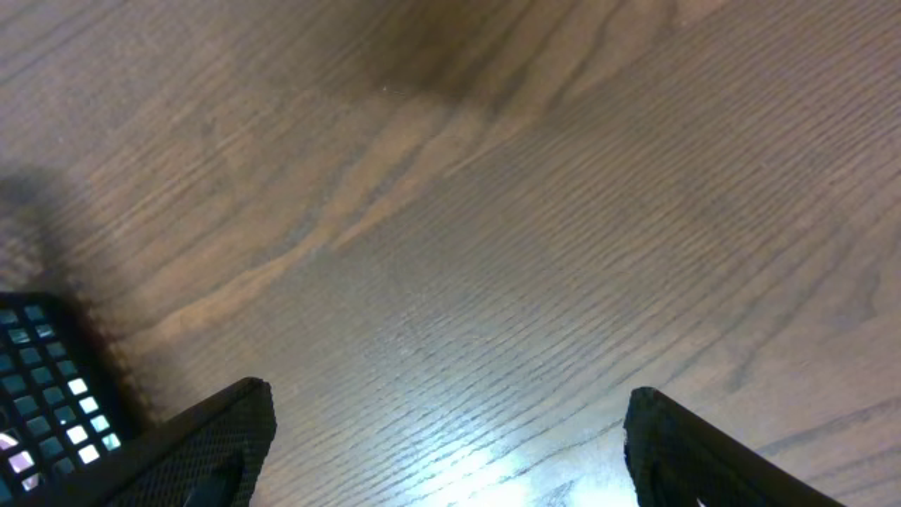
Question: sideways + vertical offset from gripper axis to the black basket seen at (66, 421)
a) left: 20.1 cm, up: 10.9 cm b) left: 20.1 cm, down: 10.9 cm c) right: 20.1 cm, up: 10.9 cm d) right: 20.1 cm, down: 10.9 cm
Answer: b

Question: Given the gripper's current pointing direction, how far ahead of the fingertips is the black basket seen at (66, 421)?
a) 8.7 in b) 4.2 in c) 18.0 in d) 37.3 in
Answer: b

